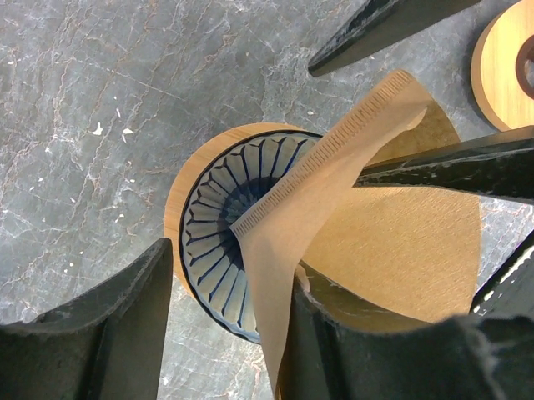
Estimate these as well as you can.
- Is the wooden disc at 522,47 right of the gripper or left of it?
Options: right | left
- right
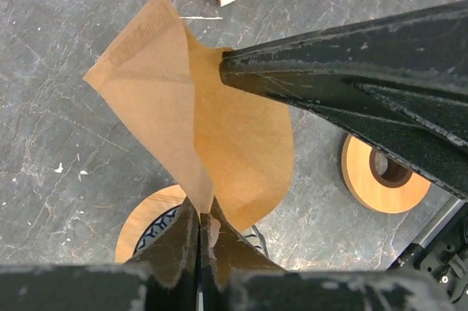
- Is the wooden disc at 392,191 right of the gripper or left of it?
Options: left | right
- right
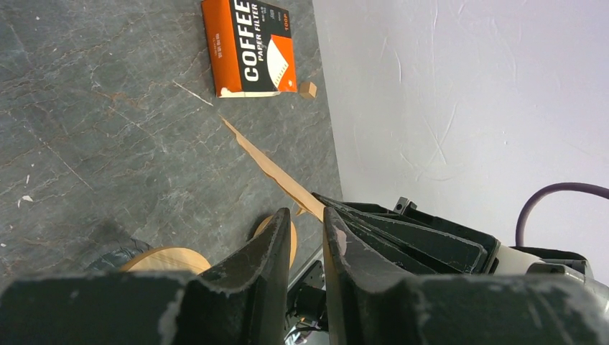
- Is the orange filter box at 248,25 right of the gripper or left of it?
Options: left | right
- left
